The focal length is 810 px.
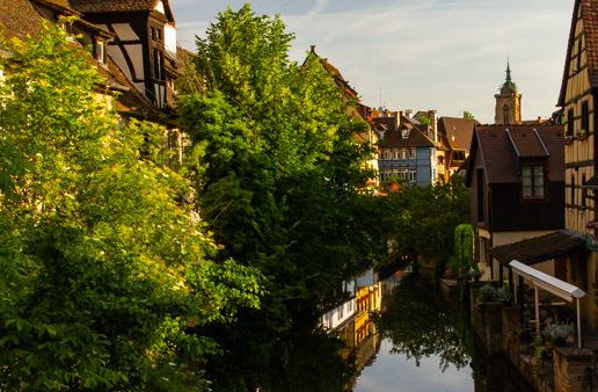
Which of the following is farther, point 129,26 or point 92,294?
point 129,26

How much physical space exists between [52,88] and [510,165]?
25042mm

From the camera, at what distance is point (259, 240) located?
2435 cm

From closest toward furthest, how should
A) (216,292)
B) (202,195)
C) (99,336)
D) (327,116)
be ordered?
(99,336)
(216,292)
(202,195)
(327,116)

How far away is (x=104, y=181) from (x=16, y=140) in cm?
148

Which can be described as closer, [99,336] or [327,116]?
[99,336]

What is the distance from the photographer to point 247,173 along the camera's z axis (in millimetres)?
24264

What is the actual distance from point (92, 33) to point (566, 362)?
582 inches

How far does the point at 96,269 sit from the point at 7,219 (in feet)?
4.84

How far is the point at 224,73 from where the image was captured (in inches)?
1003

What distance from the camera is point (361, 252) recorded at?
3052 centimetres

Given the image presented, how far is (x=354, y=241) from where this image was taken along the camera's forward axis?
95.9 ft

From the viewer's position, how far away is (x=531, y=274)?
21.8 meters

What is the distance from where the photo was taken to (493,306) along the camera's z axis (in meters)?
25.0

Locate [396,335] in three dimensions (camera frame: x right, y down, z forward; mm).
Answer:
(3583, 5107, 29455)

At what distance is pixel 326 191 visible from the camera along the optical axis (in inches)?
1081

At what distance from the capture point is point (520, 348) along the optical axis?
72.5ft

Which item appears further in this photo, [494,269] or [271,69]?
[494,269]

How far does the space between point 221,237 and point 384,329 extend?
982 cm

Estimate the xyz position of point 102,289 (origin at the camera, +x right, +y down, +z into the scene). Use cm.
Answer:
(-242, 116, 1033)

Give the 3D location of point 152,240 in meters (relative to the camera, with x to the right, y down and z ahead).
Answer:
(-2.30, 0.71, 13.10)

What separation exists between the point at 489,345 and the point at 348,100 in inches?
509

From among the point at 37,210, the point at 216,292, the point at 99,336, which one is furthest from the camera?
the point at 216,292
